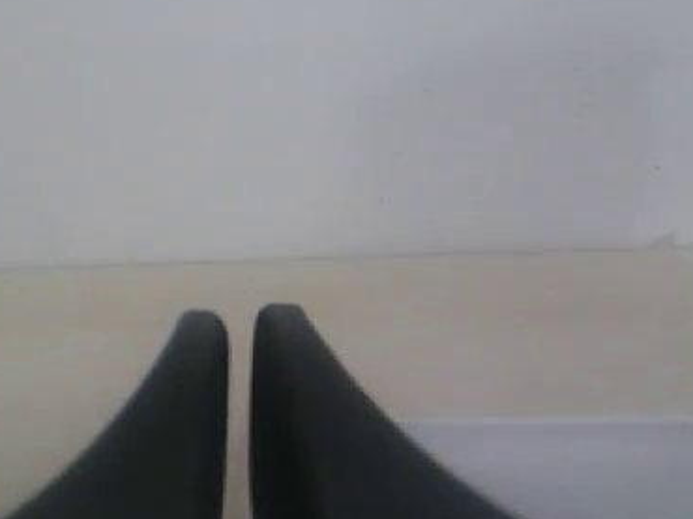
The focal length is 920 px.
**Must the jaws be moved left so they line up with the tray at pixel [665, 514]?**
No.

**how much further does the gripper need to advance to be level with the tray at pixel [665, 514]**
Looks like 25.1 cm.

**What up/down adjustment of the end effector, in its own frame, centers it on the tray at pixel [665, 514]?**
Move the gripper 23.2 cm down.

